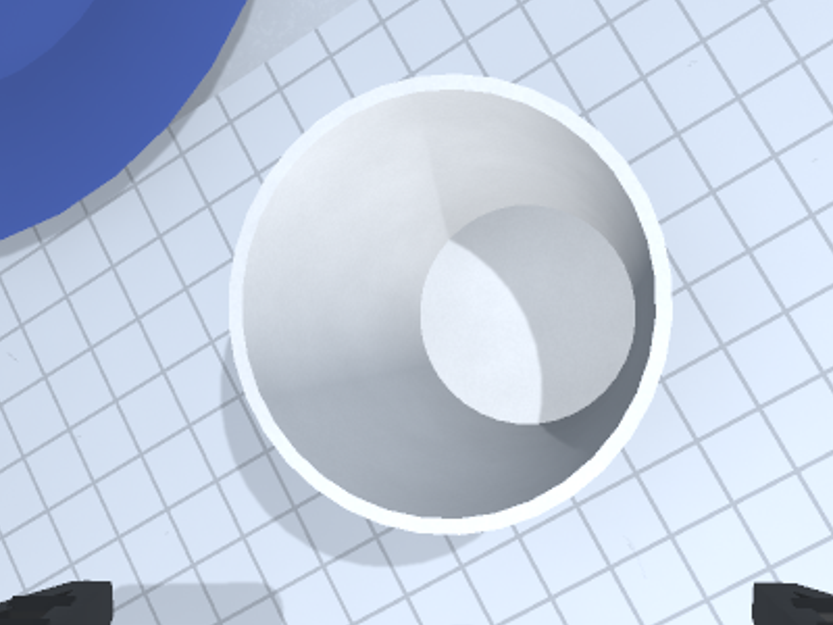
1. Would you say the point at [26, 436] is left or right of the gripper?
left
2. How far apart sideways are the gripper tips and the cup, and in what direction in centimeters?
0.5 cm right
3. Forward gap along the approach axis between gripper tips and the cup in centimeters?
about 18.7 cm
